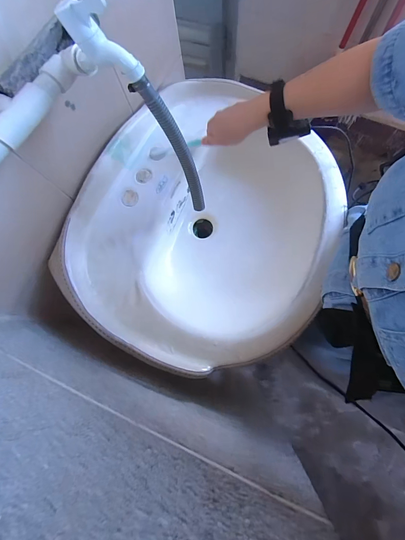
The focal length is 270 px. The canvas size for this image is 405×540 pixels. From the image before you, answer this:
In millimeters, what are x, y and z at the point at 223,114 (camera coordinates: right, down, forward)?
(38, -268, 420)

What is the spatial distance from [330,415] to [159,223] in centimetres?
110.1

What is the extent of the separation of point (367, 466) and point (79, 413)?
1250 millimetres

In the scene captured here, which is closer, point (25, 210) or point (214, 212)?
point (25, 210)

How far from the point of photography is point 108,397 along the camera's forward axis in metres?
0.366

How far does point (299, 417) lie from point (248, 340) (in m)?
0.894

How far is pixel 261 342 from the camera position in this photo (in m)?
0.467

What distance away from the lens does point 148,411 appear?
0.378 m

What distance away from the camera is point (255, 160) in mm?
596

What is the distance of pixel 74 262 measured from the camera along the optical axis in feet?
1.491

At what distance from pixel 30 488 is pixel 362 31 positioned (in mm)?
1315

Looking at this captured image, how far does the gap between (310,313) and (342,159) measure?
119.3 centimetres

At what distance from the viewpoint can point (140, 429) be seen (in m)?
0.326

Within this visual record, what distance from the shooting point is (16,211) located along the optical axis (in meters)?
0.397

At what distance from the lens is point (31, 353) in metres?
0.392

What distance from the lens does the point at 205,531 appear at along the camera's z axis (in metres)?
0.229

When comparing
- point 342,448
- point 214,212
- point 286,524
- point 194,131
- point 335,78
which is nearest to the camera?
point 286,524

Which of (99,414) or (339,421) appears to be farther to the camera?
(339,421)

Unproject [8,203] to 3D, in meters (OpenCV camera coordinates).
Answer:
(-0.255, -0.097, 0.374)

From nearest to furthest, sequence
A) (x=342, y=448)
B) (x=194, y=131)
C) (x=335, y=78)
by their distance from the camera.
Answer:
1. (x=335, y=78)
2. (x=194, y=131)
3. (x=342, y=448)

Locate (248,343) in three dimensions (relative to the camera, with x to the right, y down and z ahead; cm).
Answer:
(7.8, 10.8, 46.5)

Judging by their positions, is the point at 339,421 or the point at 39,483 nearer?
the point at 39,483

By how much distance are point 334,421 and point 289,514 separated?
1.050 metres
